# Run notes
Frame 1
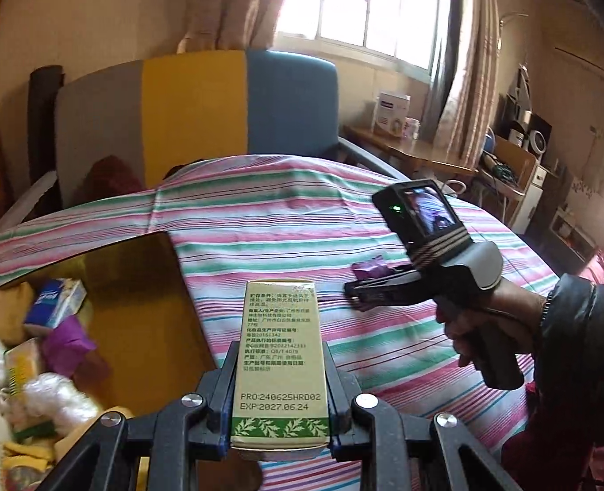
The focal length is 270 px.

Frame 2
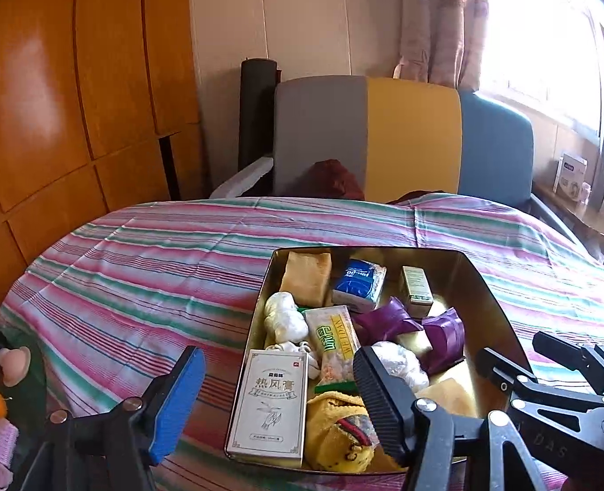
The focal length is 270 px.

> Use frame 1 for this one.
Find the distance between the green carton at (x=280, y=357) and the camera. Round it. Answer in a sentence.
The green carton at (x=280, y=357) sits 9 cm from the camera.
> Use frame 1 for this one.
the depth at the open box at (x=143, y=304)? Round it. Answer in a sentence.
Looking through the camera, the open box at (x=143, y=304) is about 25 cm away.
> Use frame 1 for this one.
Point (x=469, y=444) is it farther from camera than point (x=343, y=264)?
Nope
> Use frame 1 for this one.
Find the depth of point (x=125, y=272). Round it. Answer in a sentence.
Point (x=125, y=272) is at a depth of 27 cm.
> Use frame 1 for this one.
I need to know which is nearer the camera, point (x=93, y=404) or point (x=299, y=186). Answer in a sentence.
Of the two, point (x=93, y=404) and point (x=299, y=186), the one nearest the camera is point (x=93, y=404).
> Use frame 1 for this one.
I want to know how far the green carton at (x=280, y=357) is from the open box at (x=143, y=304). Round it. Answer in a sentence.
Going straight from the green carton at (x=280, y=357) to the open box at (x=143, y=304) covers 23 cm.
